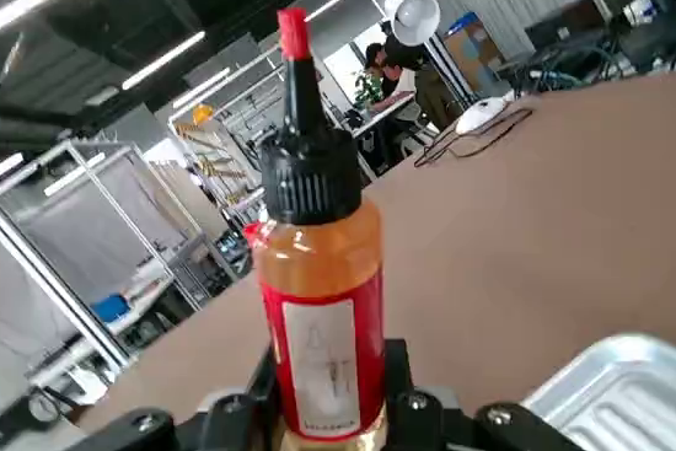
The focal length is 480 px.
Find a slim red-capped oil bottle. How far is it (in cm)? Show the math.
Position in the image: (317, 250)
Edge pixels: (252, 244), (380, 241)
Apparent span = √((380 - 252)² + (244 - 241)²) = 128 px
Actual span ≈ 2.9 cm
Distance = focal length × actual span / apparent span = 480 × 2.9 / 128 = 10.9 cm
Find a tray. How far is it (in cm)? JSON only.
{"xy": [661, 415], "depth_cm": 23.0}
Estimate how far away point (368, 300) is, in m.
0.111
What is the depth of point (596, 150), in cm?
57.0
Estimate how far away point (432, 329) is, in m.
0.441
